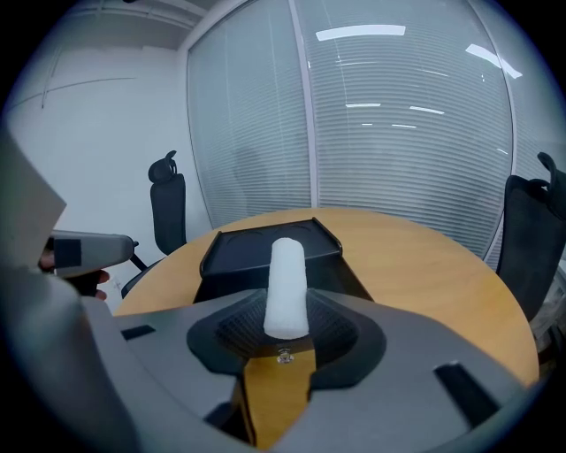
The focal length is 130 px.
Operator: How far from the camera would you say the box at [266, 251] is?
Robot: 22.6 centimetres.
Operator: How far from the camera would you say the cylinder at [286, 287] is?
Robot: 10.5 centimetres.
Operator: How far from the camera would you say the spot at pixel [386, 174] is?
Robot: 46.9 centimetres.
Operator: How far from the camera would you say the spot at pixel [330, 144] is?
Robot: 52.7 centimetres.
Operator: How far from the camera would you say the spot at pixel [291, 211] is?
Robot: 62.4 centimetres.
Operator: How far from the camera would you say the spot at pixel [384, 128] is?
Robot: 39.5 centimetres.
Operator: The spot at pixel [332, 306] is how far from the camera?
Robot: About 7.5 centimetres from the camera.
